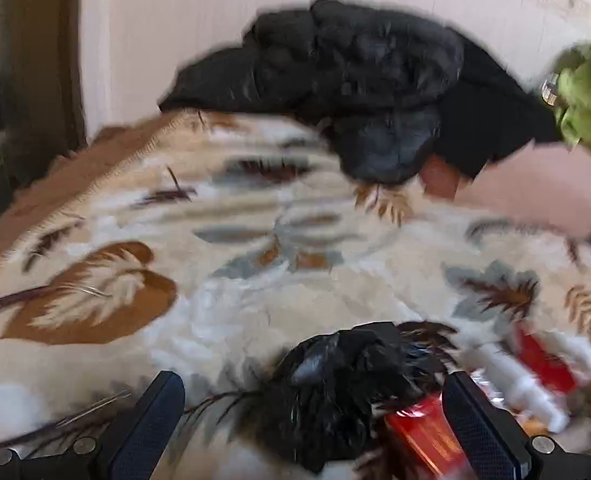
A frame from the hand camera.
Prompt: So how far away from us is the crumpled black bag at [338, 397] in this picture in inches? Digits only.
Response: 5.9

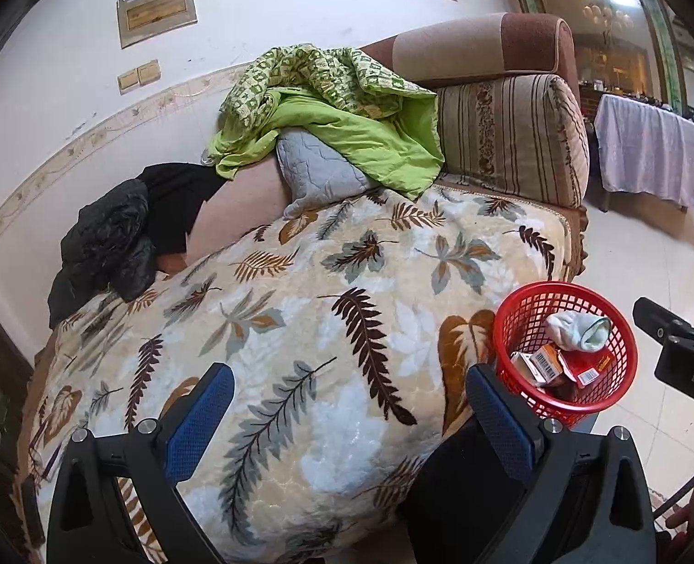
Prompt: So how far away from us is the grey pillow at [320, 176] in this picture in inches? Digits only.
Response: 29.5

